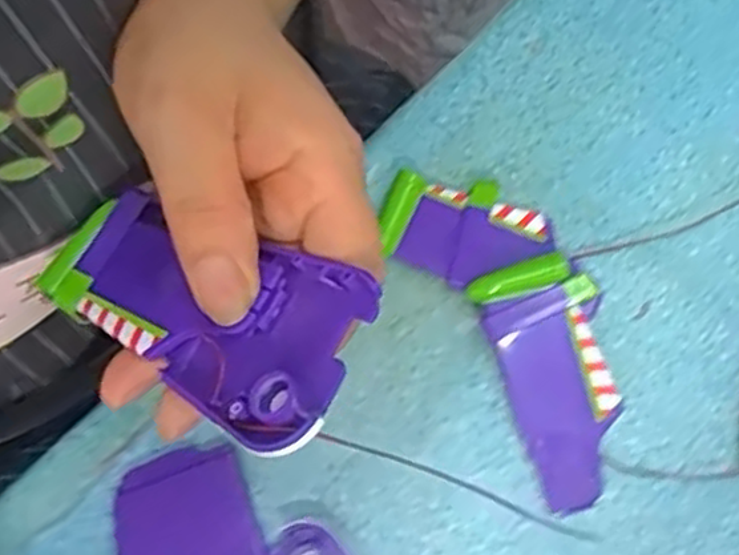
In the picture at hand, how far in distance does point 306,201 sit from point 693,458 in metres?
0.175

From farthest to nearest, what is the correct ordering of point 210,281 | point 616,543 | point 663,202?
point 663,202, point 616,543, point 210,281

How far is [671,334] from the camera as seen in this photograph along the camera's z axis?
0.316 m

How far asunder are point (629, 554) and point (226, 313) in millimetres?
169

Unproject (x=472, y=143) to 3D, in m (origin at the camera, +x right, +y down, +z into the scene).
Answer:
(0.042, -0.055, 0.340)

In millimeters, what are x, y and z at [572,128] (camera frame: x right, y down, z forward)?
(83, -61, 339)

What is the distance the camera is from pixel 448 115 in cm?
34.6

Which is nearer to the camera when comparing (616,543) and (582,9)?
(616,543)

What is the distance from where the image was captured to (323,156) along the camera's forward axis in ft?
0.769

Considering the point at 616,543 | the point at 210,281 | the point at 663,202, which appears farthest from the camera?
the point at 663,202

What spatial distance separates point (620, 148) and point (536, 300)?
7.9cm

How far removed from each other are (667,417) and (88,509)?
0.701ft

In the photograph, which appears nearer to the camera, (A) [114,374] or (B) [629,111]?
(A) [114,374]

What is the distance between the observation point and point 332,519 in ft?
1.011

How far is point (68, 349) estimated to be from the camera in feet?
1.136

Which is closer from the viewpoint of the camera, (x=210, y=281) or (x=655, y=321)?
(x=210, y=281)

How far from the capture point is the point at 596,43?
0.348m

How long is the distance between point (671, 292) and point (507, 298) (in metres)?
0.068

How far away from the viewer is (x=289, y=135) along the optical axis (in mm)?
235

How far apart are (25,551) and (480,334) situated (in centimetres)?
17.9

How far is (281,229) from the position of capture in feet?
0.809

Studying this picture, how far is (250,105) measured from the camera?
23.8cm

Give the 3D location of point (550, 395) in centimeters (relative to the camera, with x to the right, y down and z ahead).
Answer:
(6.7, 4.3, 30.5)
